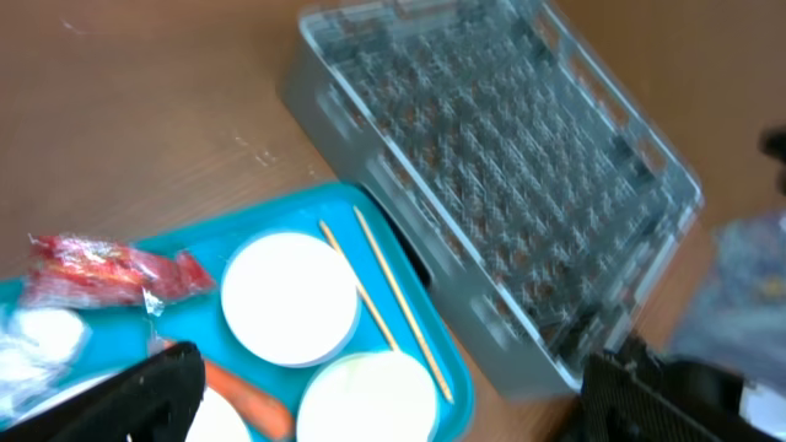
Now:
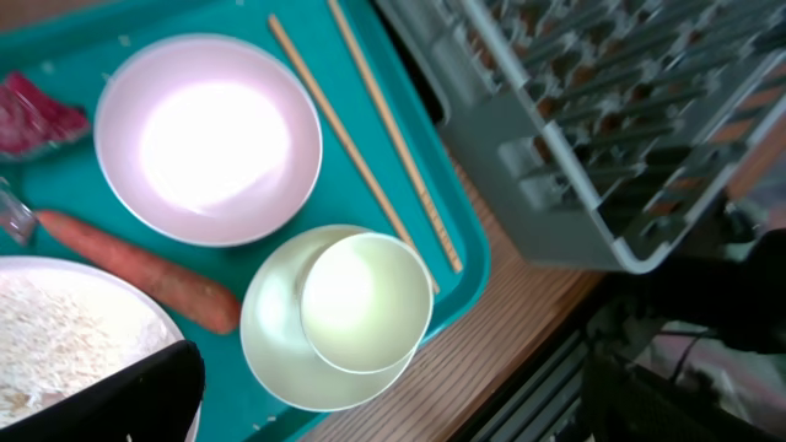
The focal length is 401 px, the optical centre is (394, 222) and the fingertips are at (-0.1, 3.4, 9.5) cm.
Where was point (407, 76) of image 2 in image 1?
[406, 258]
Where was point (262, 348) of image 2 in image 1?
out of view
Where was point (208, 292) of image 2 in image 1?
[270, 404]
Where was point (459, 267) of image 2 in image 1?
[450, 395]
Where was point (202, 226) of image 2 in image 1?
[273, 351]
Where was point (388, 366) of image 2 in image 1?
out of view
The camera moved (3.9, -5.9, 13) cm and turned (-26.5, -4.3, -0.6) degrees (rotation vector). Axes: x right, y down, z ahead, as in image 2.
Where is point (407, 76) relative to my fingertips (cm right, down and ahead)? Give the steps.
Match in image 1: (406, 258)
Lens distortion: small
With the camera's turn undone = (406, 258) rotated by (26.5, 4.3, 0.6) degrees = (439, 65)
Disparity in x = 439 - 407 = 32 px
Pixels from centre = 439 - 394 = 45 px
Depth = (focal length × move right - pixels from centre × move ahead) / disparity = (401 × 3.9 - 45 × 13) / 32 = (1563.9 - 585) / 32 = 978.9 / 32 = 30.6 cm
Right of the camera = (x - centre x) × depth / focal length = (407 - 394) × 30.6 / 401 = 1.0 cm
Down from the camera = (y - centre y) × depth / focal length = (76 - 222) × 30.6 / 401 = -11.1 cm
From the fingertips = (right, down, depth) - fingertips = (1.0, -11.1, 30.6) - (-0.1, 3.4, 9.5) = (1.1, -14.5, 21.1) cm
Would closing now pinch that exact spot? no
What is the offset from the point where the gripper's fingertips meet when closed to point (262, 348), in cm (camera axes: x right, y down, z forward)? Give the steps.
Match in image 1: out of view, so can't triangulate
Estimated depth ≈ 23.8 cm
Right of the camera = (x - centre x) × depth / focal length = (262 - 394) × 23.8 / 401 = -7.8 cm
Down from the camera = (y - centre y) × depth / focal length = (348 - 222) × 23.8 / 401 = 7.5 cm
From the fingertips = (right, down, depth) - fingertips = (-7.8, 7.5, 23.8) - (-0.1, 3.4, 9.5) = (-7.7, 4.1, 14.3) cm
Would closing now pinch that exact spot? no
